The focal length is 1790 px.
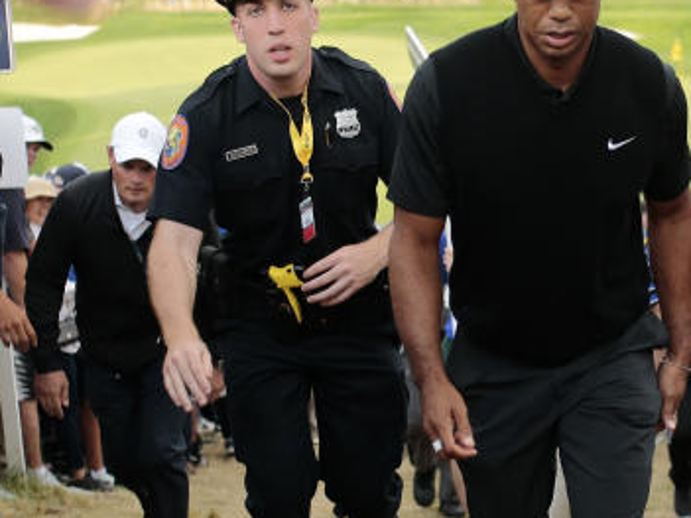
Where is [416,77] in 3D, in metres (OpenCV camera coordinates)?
(0.20, -0.51, 5.08)

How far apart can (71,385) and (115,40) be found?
13082mm

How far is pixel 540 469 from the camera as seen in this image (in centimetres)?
523

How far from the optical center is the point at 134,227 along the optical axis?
27.0 feet

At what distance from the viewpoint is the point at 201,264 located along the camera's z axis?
600 centimetres

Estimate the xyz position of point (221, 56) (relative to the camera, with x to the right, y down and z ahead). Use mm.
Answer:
(-1771, -2930, 26309)

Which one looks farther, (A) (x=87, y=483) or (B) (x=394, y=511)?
(A) (x=87, y=483)

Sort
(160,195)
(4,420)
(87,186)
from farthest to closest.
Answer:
(4,420)
(87,186)
(160,195)

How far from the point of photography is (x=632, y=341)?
5201 mm

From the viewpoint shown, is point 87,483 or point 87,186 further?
point 87,483

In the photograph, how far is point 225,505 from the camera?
37.7ft

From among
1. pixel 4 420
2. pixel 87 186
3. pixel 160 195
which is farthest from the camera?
pixel 4 420

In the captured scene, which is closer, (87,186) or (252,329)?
(252,329)

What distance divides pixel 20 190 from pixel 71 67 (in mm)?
14116

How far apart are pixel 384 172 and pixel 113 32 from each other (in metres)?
18.7

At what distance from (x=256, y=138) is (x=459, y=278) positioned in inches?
37.0

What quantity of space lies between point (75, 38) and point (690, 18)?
1177 centimetres

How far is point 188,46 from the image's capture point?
26000mm

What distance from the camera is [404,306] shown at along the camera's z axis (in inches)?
205

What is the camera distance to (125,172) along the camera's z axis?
826 cm

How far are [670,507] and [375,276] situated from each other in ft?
25.6

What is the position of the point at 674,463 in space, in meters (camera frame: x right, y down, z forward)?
(2.26, 1.42, 12.19)

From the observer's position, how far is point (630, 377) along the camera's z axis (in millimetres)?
5123
